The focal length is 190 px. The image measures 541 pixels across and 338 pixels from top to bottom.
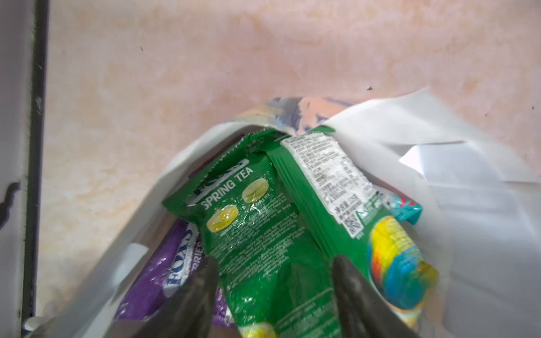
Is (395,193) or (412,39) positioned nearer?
(395,193)

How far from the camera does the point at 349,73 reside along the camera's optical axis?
369 millimetres

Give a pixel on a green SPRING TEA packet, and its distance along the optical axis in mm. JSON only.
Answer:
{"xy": [248, 222], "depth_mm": 116}

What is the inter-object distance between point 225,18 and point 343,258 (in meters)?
0.387

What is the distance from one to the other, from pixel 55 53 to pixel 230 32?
26.3 cm

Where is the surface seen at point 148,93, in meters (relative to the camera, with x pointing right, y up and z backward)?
(-0.200, 0.100, -0.302)

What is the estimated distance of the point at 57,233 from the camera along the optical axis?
0.270m

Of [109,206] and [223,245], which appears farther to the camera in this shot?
[109,206]

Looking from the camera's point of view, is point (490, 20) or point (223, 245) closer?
point (223, 245)

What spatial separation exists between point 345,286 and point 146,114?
34.2 centimetres

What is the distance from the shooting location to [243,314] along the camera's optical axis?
0.105m

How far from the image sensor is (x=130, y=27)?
0.303 meters

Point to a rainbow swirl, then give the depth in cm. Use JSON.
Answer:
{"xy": [365, 231], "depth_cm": 11.6}

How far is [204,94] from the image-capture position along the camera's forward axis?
1.043 feet

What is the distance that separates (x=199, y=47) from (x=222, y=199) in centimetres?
30.3

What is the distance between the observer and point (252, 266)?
0.110 metres

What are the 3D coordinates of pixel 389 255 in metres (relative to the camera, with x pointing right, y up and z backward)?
(0.071, -0.054, -0.115)

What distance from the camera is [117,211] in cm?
28.5

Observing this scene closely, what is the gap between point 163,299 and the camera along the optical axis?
10.8 centimetres
